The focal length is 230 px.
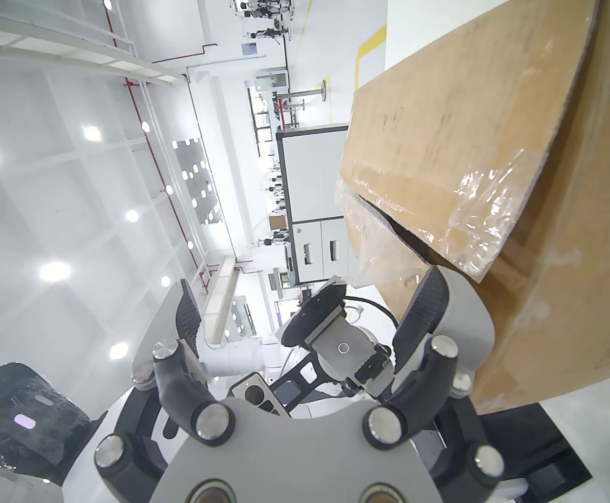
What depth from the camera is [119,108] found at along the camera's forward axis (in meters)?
4.351

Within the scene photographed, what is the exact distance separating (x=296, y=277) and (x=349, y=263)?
26.3cm

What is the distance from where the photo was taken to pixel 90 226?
3612 millimetres

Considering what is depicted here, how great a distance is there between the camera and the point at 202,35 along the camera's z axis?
14.773 feet

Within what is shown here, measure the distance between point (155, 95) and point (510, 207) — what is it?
278.74 inches

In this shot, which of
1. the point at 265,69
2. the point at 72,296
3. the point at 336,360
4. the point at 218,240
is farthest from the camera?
the point at 218,240

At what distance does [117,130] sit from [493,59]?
5.953m

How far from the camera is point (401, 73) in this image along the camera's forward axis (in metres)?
0.191

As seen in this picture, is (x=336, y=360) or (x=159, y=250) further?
(x=159, y=250)

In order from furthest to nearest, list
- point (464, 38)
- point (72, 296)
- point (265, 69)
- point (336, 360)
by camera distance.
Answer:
point (265, 69) → point (72, 296) → point (336, 360) → point (464, 38)

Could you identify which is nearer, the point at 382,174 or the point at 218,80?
the point at 382,174

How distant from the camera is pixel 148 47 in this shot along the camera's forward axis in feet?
14.892

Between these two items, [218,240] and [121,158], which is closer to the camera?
[121,158]

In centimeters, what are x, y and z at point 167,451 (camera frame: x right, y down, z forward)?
(-20.5, 31.2, 34.7)

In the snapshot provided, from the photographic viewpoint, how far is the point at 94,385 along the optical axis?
3277 mm

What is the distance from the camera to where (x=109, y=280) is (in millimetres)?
3850

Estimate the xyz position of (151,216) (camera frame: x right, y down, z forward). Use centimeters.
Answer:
(-324.8, -76.4, 502.7)

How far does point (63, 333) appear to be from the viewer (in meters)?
2.966

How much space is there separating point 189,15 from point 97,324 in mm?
6109

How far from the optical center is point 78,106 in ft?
11.337

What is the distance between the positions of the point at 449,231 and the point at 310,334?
5.56 inches

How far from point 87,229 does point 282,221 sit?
415.6cm

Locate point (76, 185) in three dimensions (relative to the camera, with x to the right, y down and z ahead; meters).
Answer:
(-3.475, -1.038, 3.419)
